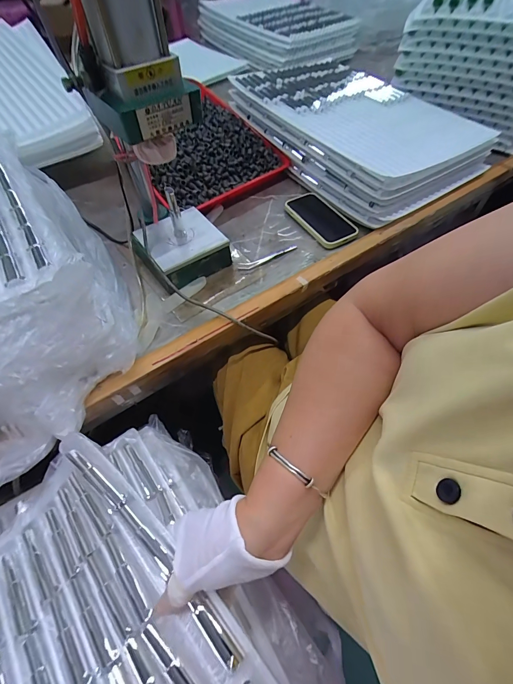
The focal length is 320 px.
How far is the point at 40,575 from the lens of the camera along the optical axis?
32.9cm

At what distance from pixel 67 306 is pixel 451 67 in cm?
90.4

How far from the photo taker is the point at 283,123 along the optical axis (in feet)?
2.19

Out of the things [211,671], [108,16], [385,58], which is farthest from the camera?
[385,58]

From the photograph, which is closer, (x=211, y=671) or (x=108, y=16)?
(x=211, y=671)

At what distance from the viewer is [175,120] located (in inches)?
14.54

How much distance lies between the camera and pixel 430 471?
182 millimetres

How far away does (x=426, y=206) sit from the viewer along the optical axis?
62.2 centimetres

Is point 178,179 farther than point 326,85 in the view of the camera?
No

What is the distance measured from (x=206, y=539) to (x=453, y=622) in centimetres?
16.8

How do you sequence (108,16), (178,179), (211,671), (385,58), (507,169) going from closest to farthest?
(211,671)
(108,16)
(178,179)
(507,169)
(385,58)

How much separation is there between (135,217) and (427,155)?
0.64 m

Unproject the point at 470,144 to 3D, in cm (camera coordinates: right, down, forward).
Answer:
(47.8, -44.1, 72.7)

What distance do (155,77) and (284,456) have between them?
400mm

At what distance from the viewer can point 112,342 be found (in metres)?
0.41

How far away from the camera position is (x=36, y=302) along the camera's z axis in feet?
1.08

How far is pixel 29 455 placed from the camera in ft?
1.16

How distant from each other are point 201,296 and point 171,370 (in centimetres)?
13.6

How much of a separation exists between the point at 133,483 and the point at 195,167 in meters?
0.58

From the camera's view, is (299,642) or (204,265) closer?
(299,642)

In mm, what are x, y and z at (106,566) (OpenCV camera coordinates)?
(-140, 210, 303)

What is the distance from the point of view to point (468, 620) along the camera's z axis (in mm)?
142

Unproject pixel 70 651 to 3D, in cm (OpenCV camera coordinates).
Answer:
(-16.6, 27.6, 29.0)
